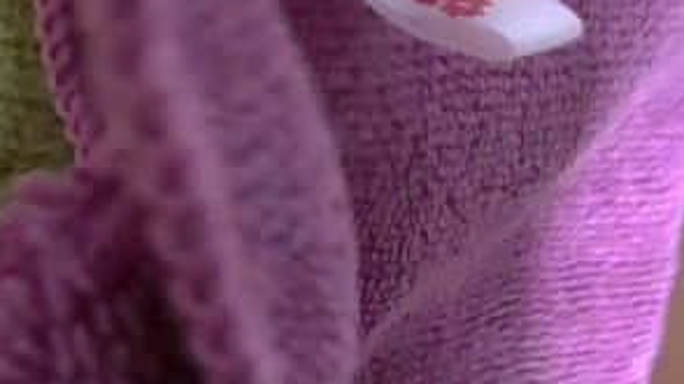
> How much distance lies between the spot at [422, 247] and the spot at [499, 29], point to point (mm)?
38 millimeters
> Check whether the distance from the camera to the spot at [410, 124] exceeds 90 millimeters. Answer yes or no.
Yes
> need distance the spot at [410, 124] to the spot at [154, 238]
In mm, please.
64 millimeters
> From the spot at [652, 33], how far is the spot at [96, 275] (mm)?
121 millimeters
